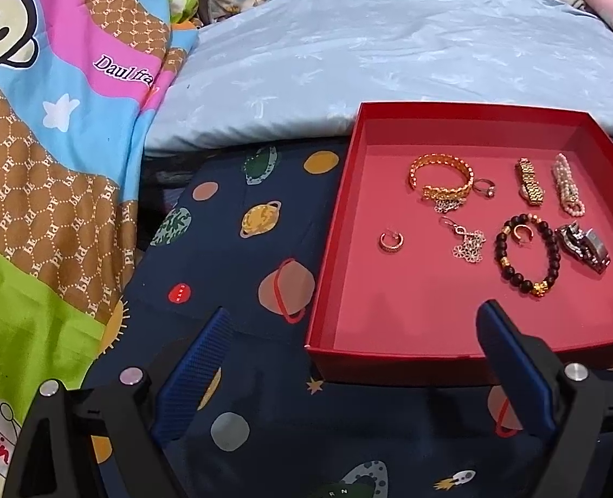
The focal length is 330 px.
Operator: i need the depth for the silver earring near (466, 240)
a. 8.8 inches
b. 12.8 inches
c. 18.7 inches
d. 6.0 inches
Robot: a. 8.8 inches
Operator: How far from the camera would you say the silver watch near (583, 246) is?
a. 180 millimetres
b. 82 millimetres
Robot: a. 180 millimetres
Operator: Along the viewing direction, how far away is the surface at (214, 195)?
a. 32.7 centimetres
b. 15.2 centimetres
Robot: a. 32.7 centimetres
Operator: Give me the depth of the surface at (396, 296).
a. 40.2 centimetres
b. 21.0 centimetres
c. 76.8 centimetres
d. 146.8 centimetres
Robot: b. 21.0 centimetres
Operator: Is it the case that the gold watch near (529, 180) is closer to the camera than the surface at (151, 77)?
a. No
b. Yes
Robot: b. Yes
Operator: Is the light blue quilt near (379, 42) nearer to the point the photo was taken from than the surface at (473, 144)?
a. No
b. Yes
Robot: a. No
